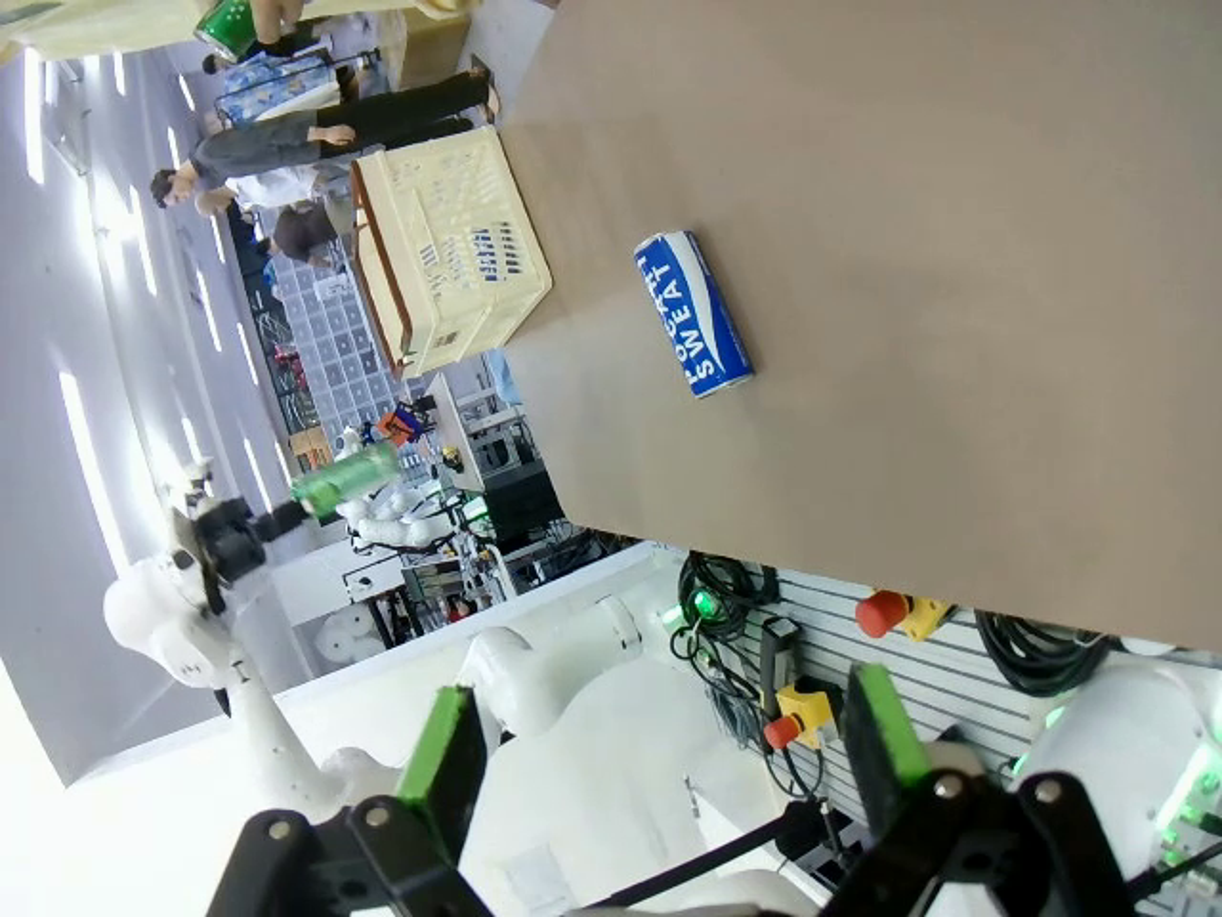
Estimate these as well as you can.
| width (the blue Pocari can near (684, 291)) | 0.052 metres. |
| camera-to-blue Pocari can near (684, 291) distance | 0.510 metres. |
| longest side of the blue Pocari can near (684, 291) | 0.127 metres. |
